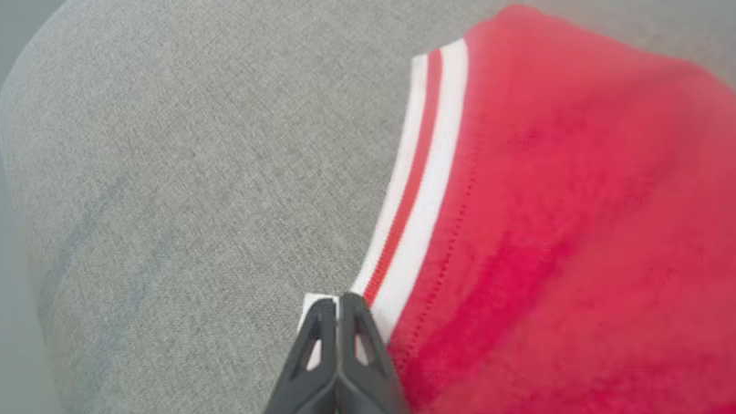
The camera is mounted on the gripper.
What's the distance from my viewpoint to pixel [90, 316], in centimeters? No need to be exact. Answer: 16 centimeters
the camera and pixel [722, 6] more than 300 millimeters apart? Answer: no
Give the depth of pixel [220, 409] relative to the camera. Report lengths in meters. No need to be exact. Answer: 0.12 meters
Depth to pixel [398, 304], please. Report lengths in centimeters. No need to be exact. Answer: 11 centimeters
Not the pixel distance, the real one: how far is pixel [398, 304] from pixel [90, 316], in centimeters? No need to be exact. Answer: 13 centimeters
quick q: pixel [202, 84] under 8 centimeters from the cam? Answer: no
